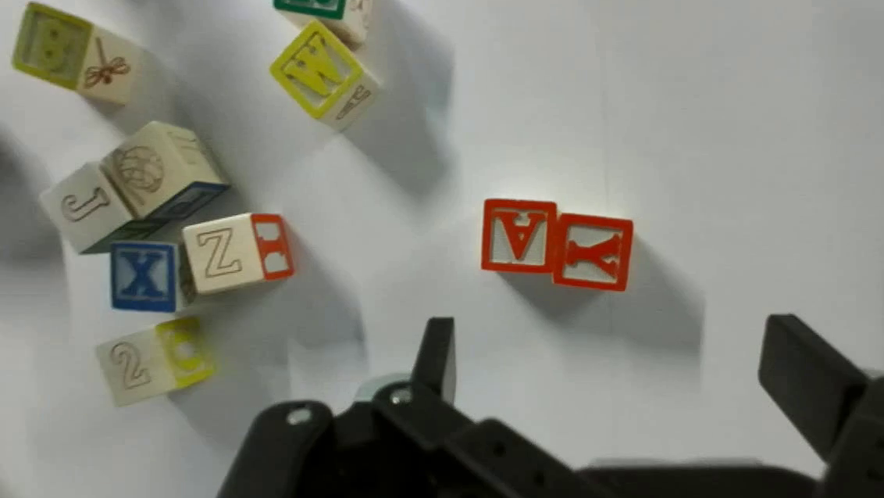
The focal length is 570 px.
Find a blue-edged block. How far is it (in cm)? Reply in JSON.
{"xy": [151, 270], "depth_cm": 24.2}
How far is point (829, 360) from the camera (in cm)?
12.9
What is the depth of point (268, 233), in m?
0.250
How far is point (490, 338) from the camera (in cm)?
26.7
